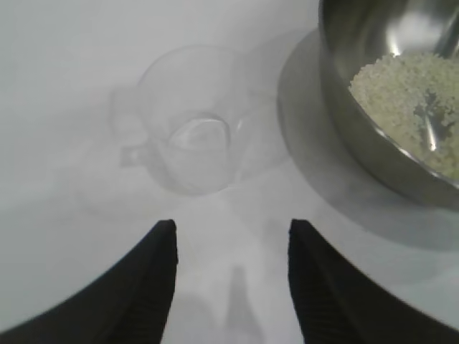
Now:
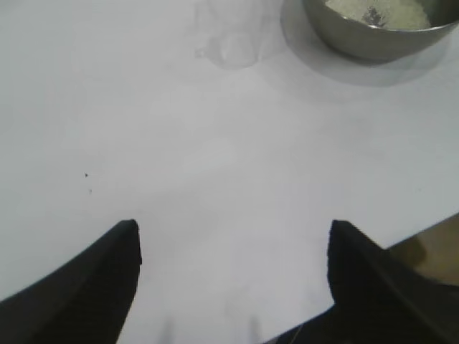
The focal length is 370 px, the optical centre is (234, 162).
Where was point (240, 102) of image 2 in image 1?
[197, 272]
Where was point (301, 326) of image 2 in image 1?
out of view
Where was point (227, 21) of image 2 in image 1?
[187, 95]
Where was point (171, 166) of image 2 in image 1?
out of view
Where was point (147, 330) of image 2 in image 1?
out of view
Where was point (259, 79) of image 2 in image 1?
[236, 220]
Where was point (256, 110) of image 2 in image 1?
[226, 292]
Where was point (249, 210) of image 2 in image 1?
out of view
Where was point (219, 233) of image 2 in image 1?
out of view
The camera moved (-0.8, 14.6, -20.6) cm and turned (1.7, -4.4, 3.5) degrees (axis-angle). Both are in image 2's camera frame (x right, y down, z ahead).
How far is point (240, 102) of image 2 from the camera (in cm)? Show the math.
Same point in image 1: (197, 272)
Lens distortion: small
Corrected for the turn = (197, 272) rotated by (-1.7, 4.4, -3.5) degrees = (232, 285)
Shift in y = 285 - 102 = 183 px
Pixels from centre = 285 - 162 = 123 px
Depth = (focal length * move down - pixels from centre * move ahead) / shift = (370 * 14.6 - 123 * (-20.6)) / 183 = (5402 - (-2533.8)) / 183 = 7935.8 / 183 = 43.4 cm
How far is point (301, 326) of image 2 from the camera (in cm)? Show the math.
Same point in image 1: out of view, so can't triangulate
Depth by eye ≈ 32.8 cm
